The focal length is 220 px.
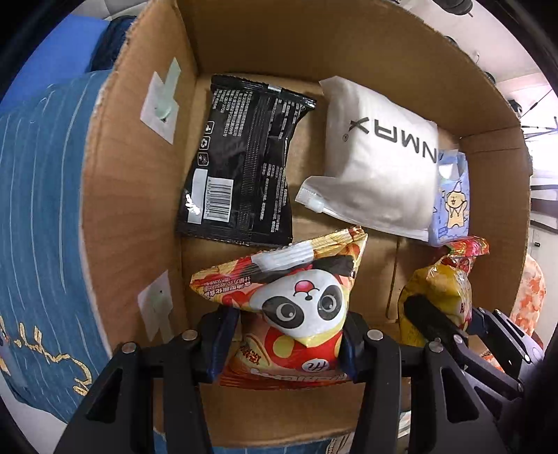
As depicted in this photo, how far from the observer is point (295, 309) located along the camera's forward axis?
0.240ft

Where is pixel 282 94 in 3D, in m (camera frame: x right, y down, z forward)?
(0.002, -0.101, 0.129)

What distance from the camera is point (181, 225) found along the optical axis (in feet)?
0.466

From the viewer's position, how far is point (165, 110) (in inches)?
3.68

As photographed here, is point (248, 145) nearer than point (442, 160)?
Yes

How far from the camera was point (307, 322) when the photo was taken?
0.071 metres

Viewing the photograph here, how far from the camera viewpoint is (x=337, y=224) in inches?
6.80

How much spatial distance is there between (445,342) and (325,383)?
0.072 metres

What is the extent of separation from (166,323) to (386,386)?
126 millimetres

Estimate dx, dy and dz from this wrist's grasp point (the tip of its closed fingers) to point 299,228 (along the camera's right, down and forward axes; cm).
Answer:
(1.5, -4.1, 3.7)

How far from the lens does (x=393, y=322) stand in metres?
0.200

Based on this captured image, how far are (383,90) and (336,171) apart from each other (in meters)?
0.107

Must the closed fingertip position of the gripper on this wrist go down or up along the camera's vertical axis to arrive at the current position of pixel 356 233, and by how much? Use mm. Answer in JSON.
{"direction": "up", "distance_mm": 37}

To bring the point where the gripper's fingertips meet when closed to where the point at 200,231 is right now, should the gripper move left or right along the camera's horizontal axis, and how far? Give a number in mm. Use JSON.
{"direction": "left", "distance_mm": 56}

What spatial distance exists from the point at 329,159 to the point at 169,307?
14.7 centimetres

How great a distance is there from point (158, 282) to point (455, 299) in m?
0.173

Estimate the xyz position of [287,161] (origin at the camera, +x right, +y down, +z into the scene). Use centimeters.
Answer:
(0.6, -5.6, 15.4)

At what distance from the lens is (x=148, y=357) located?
65 millimetres

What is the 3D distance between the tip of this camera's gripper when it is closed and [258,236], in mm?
42

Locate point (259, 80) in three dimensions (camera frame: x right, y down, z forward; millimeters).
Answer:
(-17, -127, 141)

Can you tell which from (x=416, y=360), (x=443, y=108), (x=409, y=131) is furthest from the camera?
(x=443, y=108)

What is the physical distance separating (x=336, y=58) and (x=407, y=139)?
0.079 metres

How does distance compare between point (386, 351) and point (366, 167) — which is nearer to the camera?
point (386, 351)

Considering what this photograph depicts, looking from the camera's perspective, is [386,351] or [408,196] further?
[408,196]

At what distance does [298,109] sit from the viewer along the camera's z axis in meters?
0.130

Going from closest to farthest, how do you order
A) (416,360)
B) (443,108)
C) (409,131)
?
1. (416,360)
2. (409,131)
3. (443,108)

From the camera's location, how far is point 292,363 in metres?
0.075
